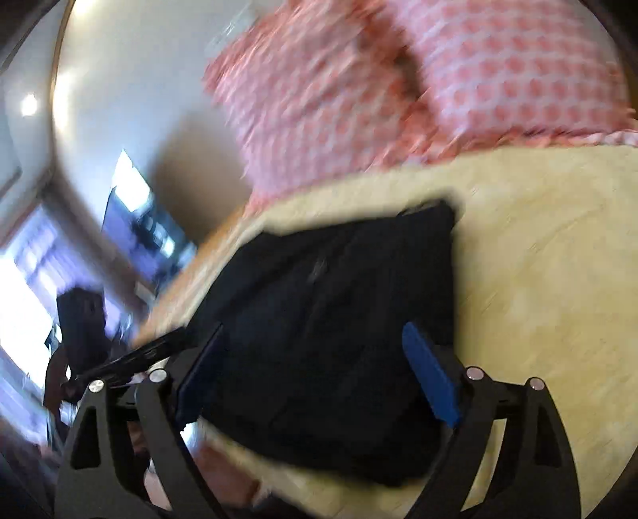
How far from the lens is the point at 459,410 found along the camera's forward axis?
0.176ft

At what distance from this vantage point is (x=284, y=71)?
1.255 feet

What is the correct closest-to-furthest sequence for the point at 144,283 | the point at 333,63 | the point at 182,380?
1. the point at 182,380
2. the point at 333,63
3. the point at 144,283

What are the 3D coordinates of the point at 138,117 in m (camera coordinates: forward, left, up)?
(0.699, 0.773, 0.613)

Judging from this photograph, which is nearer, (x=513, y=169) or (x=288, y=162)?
(x=513, y=169)

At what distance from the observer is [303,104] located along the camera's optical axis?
404mm

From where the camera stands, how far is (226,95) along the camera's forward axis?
0.490 metres

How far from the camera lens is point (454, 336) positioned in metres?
0.143

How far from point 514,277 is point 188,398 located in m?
0.209

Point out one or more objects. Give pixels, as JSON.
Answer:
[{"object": "bright window", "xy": [24, 288]}, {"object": "TV", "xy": [131, 208]}]

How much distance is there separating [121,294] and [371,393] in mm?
3225

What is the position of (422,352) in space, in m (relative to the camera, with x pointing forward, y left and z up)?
(0.086, -0.041, -0.037)

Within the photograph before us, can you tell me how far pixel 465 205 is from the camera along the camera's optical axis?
227 mm

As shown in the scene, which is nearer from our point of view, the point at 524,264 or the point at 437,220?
the point at 524,264

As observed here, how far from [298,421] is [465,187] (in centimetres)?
29.8

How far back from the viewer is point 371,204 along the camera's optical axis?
0.335m

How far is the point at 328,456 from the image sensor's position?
120 millimetres

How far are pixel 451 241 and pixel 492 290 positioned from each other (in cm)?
6.5
